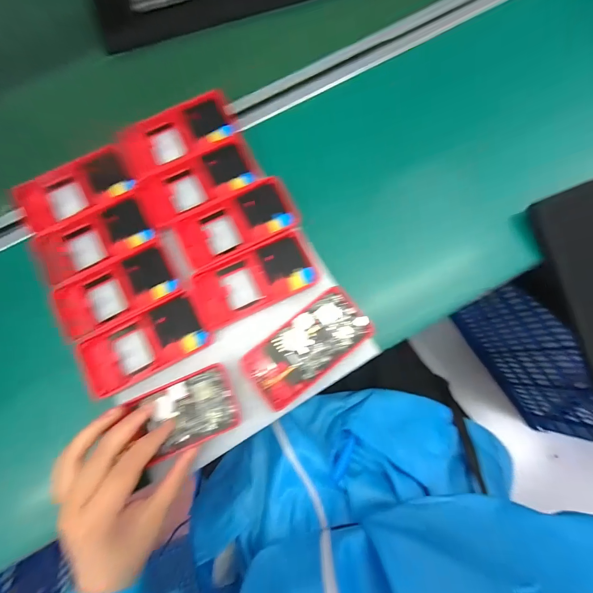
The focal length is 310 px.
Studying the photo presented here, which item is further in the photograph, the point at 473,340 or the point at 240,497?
the point at 473,340

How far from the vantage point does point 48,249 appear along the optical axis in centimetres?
33.2

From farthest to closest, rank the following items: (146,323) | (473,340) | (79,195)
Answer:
(473,340), (79,195), (146,323)

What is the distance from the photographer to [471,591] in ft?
0.620

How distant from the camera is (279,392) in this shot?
11.53 inches

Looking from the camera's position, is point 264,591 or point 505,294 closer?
point 264,591

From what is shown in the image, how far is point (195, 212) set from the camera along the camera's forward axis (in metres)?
0.326

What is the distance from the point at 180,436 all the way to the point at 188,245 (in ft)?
0.600

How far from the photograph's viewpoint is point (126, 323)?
31.3 centimetres

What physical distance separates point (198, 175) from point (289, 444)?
0.327 metres

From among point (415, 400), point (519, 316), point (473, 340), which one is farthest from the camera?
point (473, 340)

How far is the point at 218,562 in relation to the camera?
1.176ft

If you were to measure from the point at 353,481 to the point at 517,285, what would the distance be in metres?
0.610

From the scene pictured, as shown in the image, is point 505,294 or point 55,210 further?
point 505,294

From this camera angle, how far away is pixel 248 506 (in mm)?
371

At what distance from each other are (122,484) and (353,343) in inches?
8.80

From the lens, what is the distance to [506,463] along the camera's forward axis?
444mm

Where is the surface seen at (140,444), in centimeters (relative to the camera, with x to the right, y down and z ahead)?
(-13.1, 12.5, 26.3)

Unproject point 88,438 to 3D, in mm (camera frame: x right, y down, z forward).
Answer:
(-173, 118, 260)

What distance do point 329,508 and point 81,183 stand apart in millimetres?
445

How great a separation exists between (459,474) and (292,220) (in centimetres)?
34.4

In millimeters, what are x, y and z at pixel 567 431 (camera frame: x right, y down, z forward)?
(768, 382, 883)

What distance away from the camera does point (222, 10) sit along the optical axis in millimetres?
449
